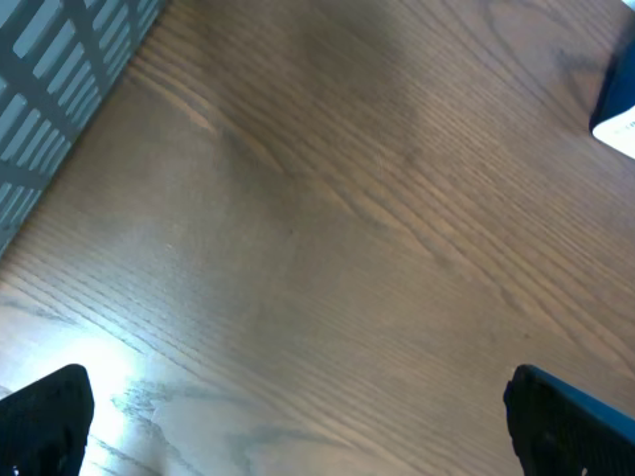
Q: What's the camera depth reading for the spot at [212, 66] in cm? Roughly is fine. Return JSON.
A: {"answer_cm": 35}
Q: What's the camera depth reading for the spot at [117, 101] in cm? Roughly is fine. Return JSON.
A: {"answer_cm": 33}
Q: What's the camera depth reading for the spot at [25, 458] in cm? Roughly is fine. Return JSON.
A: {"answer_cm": 8}
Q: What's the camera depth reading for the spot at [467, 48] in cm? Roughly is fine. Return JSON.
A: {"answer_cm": 42}
